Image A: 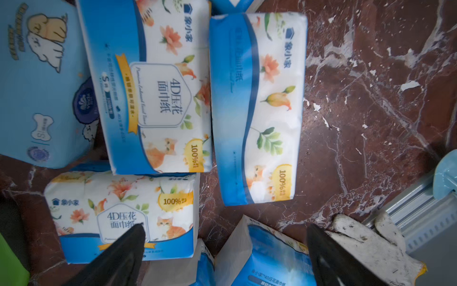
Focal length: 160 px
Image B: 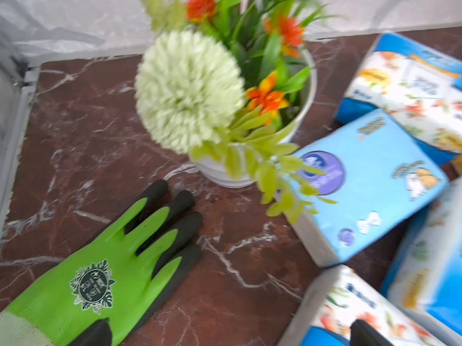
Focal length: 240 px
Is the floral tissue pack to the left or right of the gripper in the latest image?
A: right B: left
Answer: A: right
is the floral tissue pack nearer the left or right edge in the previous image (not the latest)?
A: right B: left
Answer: B: left
